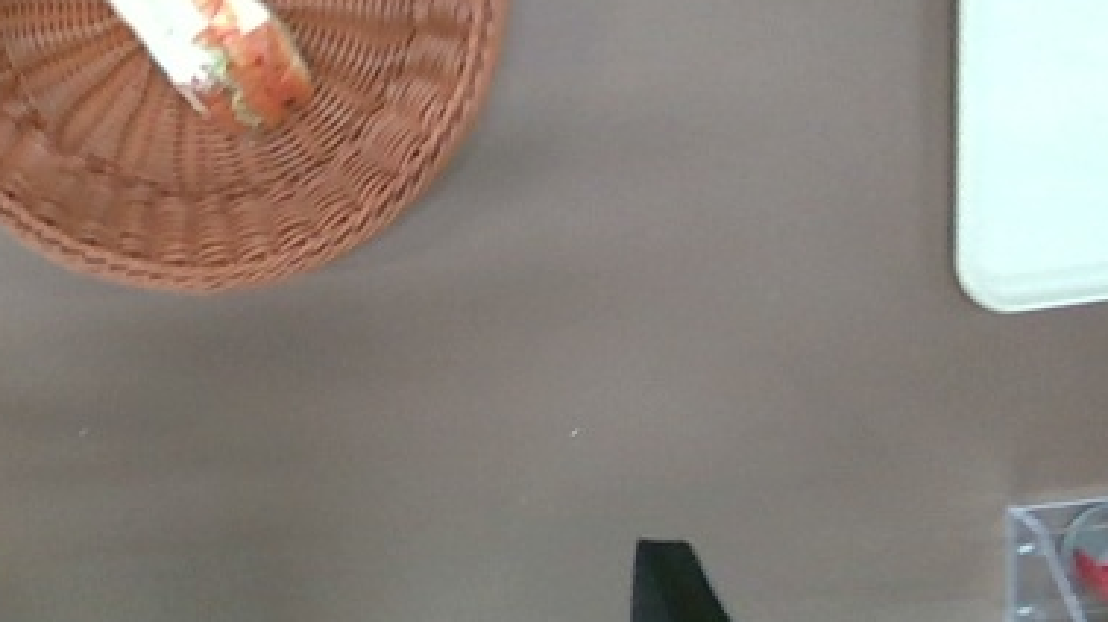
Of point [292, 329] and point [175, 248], point [292, 329] is lower.
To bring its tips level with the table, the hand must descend 44.0cm.
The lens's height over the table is 58.5cm.
